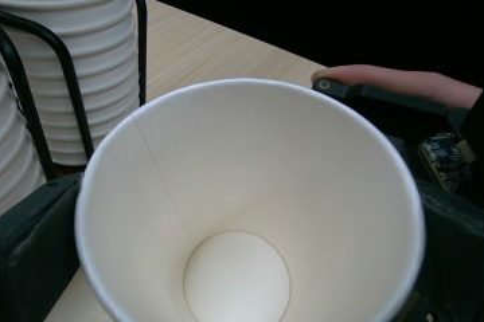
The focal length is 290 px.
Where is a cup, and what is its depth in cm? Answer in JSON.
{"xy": [245, 201], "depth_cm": 12.0}
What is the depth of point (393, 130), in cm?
12.1
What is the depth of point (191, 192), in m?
0.109
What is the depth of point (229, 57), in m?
0.405
